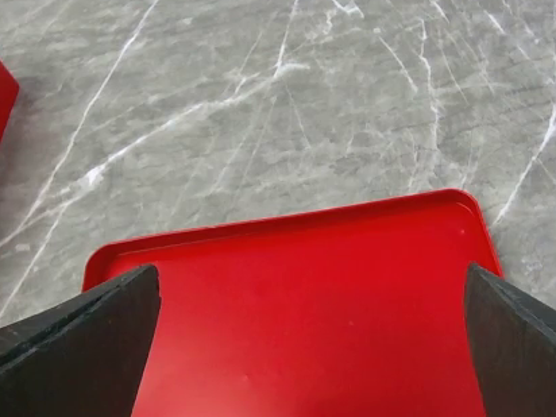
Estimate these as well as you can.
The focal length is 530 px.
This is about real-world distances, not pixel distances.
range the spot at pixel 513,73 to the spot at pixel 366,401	8.5in
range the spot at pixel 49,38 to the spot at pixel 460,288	13.8in
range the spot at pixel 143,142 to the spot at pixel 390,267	6.8in
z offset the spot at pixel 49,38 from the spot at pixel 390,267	6.3in
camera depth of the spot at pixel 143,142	13.1in
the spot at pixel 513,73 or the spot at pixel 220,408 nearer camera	the spot at pixel 220,408
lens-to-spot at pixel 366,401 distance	8.6in
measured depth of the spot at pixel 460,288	9.4in
